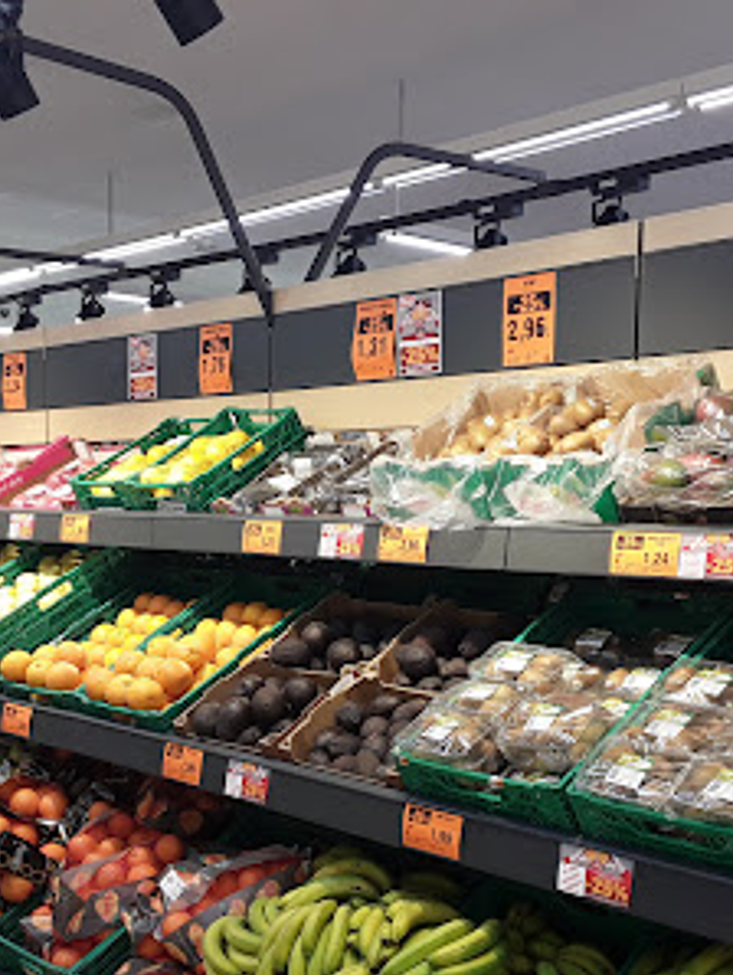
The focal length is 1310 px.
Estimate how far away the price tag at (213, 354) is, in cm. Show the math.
Endpoints: (215, 324), (216, 395)
Real size ≈ 22.1 cm
Apparent size = √((216 − 215)² + (395 − 324)²) = 71 px
Distance = focal length × real size ÷ apparent size = 1310 × 22.1 ÷ 71 = 407.8 cm
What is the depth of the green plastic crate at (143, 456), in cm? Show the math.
Endpoints: (79, 507), (209, 419)
Real size ≈ 43.4 cm
Apparent size = √((209 − 79)² + (507 − 419)²) = 157 px
Distance = focal length × real size ÷ apparent size = 1310 × 43.4 ÷ 157 = 362.1 cm
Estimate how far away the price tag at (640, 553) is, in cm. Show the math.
Endpoints: (609, 551), (679, 555)
Real size ≈ 10.9 cm
Apparent size = √((679 − 609)² + (555 − 551)²) = 70 px
Distance = focal length × real size ÷ apparent size = 1310 × 10.9 ÷ 70 = 204.0 cm
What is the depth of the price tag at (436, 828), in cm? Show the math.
Endpoints: (401, 823), (463, 839)
Real size ≈ 11.0 cm
Apparent size = √((463 − 401)² + (839 − 823)²) = 64 px
Distance = focal length × real size ÷ apparent size = 1310 × 11.0 ÷ 64 = 225.2 cm
